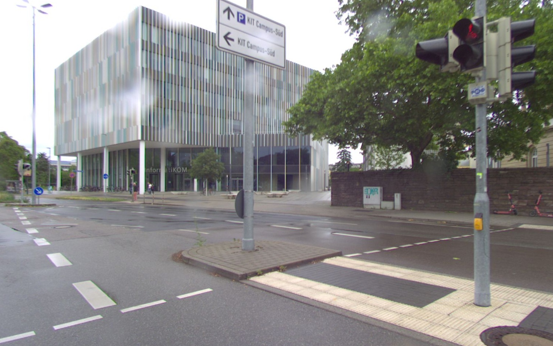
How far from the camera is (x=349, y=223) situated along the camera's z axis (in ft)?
49.4

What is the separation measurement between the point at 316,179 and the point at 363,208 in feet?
163

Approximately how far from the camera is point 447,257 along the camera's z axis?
19525 millimetres

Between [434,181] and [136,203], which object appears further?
[136,203]

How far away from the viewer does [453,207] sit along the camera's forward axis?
1975cm

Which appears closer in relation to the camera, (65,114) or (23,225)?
(23,225)

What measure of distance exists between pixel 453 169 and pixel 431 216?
10.6 feet

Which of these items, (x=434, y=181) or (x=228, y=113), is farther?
(x=228, y=113)

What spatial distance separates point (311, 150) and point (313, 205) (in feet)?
120

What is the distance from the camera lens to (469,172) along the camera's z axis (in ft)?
63.1

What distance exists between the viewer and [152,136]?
57.4 metres

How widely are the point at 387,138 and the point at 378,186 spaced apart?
12.4 feet

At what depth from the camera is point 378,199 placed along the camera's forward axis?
22.3 meters

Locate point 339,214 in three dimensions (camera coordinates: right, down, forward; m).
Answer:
(3.56, 2.28, 20.55)

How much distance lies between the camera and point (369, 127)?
63.0ft

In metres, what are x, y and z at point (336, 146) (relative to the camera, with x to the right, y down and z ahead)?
(5.08, -2.12, 30.56)

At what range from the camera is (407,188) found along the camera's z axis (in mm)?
21491

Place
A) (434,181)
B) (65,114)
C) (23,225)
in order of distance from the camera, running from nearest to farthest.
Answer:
(23,225)
(434,181)
(65,114)

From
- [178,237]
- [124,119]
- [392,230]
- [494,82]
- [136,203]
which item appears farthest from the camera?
[124,119]

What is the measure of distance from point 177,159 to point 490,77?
218ft

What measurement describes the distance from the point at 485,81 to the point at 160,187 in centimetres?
6696

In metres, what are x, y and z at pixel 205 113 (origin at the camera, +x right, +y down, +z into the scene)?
(-12.44, -10.02, 64.60)

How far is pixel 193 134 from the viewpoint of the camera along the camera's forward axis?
62696mm
